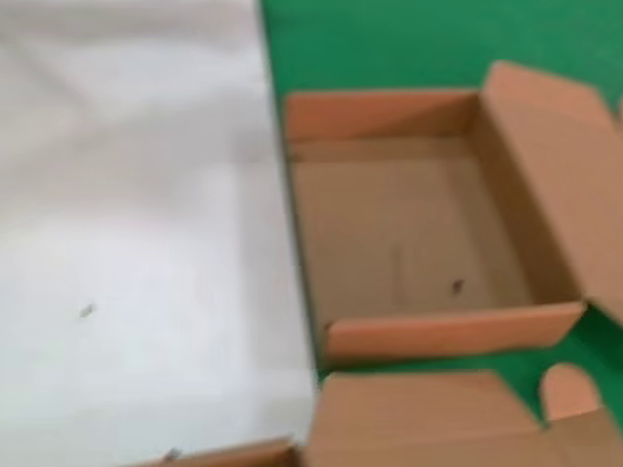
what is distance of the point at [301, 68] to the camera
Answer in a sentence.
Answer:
The distance between the lens and the point at [301, 68] is 26.1 in.
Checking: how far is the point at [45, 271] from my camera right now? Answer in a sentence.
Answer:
From the lens, the point at [45, 271] is about 18.5 in away.
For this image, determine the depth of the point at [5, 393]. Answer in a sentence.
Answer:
The point at [5, 393] lies at roughly 16.0 in from the camera.
